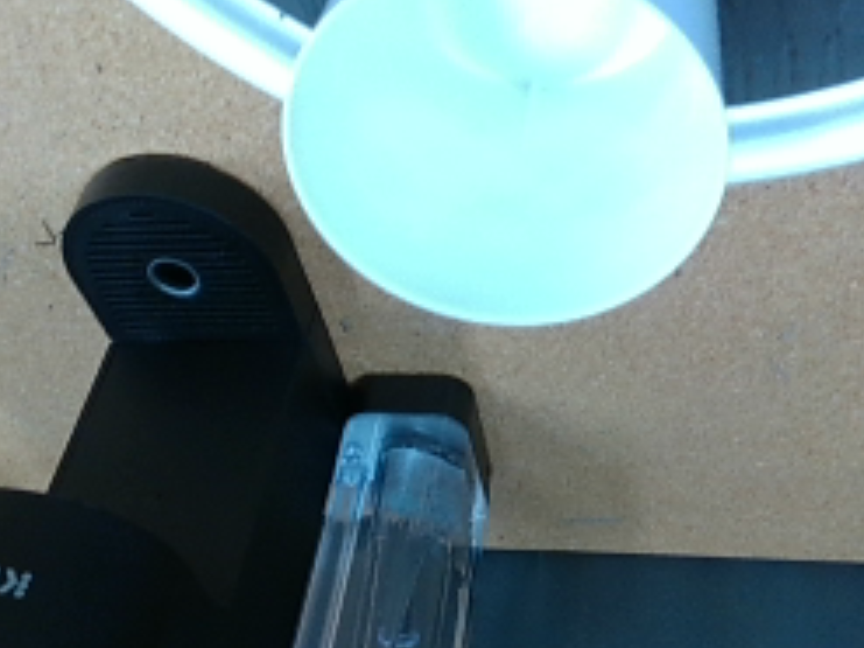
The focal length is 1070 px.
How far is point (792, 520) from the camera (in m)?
0.710
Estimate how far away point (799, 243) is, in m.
0.519
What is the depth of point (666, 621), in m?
0.745
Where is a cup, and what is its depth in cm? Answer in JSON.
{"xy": [505, 131], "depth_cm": 23.1}
